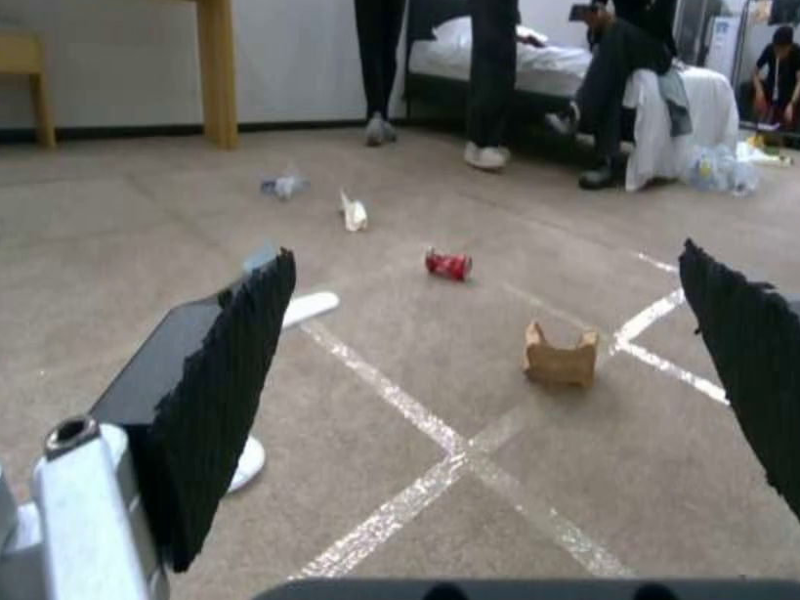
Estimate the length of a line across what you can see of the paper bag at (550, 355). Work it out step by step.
Actual span: about 14.0 cm
Edges: (524, 352), (596, 361)
Span in the image = sqrt((596 - 524)^2 + (361 - 352)^2) = 73 px
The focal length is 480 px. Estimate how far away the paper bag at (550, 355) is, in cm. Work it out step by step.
Depth = focal length * actual span / span in the image = 480 * 14.0 / 73 = 92.1 cm
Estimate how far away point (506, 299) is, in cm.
129.5
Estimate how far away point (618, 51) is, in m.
2.54
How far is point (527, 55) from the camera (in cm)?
312.7
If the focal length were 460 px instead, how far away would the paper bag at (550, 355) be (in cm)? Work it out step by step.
Depth = focal length * actual span / span in the image = 460 * 14.0 / 73 = 88.2 cm
